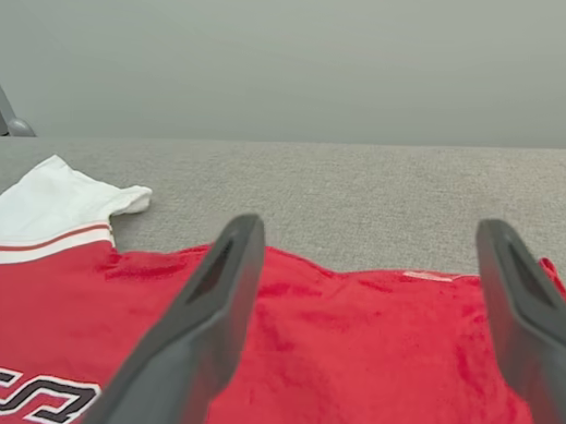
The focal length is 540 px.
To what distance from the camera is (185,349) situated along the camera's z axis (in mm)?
80

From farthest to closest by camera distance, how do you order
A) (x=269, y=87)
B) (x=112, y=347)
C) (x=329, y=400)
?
(x=269, y=87) > (x=112, y=347) > (x=329, y=400)

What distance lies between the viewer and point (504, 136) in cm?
55.2

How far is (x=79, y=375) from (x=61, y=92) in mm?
592

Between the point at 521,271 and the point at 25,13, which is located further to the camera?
the point at 25,13

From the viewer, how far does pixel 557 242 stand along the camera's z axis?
0.29 meters

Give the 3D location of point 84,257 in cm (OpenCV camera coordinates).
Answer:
(-11.1, 2.5, 31.8)

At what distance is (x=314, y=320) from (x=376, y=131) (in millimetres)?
396

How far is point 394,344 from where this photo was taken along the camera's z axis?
0.24 m

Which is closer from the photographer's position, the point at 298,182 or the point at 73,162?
the point at 298,182

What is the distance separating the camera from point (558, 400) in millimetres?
69

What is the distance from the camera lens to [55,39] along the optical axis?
707mm

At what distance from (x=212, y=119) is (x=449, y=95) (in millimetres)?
303

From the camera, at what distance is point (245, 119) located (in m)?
0.67

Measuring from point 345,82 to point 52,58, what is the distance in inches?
15.73

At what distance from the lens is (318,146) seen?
41.1cm

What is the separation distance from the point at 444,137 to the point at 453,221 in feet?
0.96

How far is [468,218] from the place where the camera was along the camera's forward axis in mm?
315

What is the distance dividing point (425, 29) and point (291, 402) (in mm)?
411

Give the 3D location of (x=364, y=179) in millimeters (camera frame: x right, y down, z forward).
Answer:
(56, -23, 365)

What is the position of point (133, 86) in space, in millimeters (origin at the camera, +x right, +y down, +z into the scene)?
(-191, -162, 707)

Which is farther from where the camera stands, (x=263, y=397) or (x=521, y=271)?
(x=263, y=397)

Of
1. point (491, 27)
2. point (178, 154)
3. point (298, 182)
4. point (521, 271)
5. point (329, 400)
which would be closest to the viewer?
point (521, 271)
